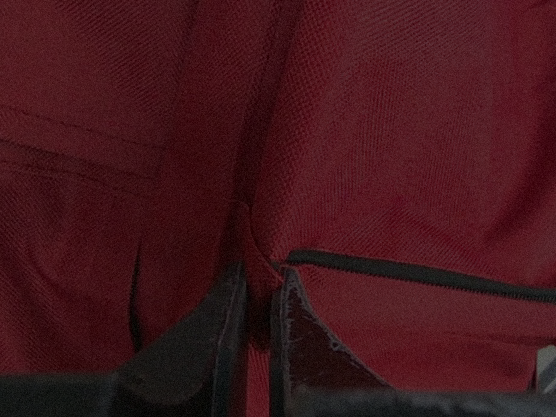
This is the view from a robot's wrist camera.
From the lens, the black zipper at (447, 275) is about 17.2 centimeters away.
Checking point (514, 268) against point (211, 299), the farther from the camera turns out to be point (514, 268).
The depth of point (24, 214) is 18.1 centimeters.
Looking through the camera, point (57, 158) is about 18.2 centimeters away.
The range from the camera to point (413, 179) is 17.0 centimeters.
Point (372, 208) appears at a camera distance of 16.2 centimeters.
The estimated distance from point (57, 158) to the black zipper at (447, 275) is 14.0 centimeters.
